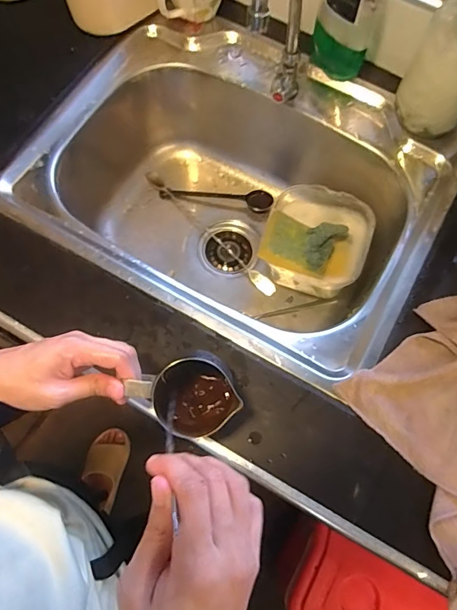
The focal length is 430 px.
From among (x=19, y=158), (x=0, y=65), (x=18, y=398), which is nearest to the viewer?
(x=18, y=398)

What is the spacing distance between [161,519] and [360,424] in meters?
0.289

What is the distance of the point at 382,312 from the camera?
20.36 inches

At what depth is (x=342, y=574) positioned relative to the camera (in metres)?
0.791

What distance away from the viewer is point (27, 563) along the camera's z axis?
1.092 feet

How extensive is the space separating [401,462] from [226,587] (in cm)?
28.6

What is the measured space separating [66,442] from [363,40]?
51.76 inches

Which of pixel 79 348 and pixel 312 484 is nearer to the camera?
pixel 79 348

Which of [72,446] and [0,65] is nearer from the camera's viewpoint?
[0,65]

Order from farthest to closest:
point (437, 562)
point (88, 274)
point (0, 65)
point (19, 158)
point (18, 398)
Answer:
point (0, 65) > point (19, 158) > point (88, 274) > point (437, 562) > point (18, 398)

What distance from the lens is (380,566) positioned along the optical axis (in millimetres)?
795

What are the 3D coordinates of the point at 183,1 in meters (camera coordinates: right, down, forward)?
(-0.065, -0.440, 0.648)

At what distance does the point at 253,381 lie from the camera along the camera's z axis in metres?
0.479

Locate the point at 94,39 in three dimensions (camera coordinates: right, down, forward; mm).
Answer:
(-198, -393, 665)

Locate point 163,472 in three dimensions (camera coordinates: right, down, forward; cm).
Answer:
(-3.8, 9.8, 24.7)

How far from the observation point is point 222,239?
0.779m

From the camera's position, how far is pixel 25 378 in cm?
35.8

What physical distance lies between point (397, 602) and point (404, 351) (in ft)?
1.938

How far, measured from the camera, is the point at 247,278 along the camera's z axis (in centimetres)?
74.6

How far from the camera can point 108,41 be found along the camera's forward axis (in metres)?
0.668

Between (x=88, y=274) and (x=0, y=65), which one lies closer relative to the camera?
(x=88, y=274)

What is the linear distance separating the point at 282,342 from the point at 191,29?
0.521 metres

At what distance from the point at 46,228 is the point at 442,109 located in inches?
20.73
